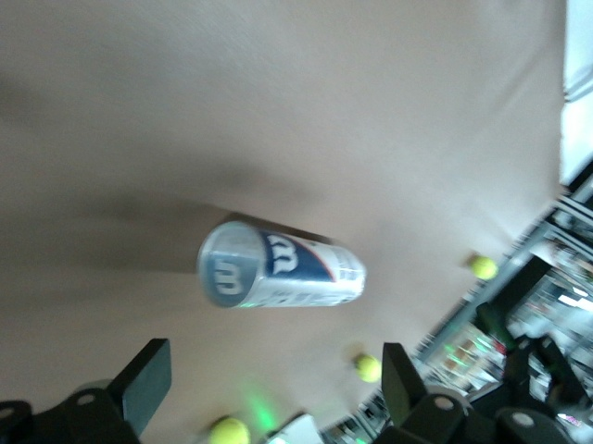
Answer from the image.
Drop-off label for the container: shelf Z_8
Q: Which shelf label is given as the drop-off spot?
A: Shelf Z_8
Q: depth check: the spot at pixel [402, 322] vs the can at [278, 268], which is farther
A: The spot at pixel [402, 322].
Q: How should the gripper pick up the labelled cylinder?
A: Close the fingers gently across its round sides so it doesn't roll away or get crushed.
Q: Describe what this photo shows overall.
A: A cylindrical container with a blue and white label lies on its side on a plain, pale surface. Two dark gripper fingers reach in from the bottom edge. Several yellow-green balls and part of a metal frame with equipment are at the lower right.
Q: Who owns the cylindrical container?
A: I can't tell who owns it from the photo.
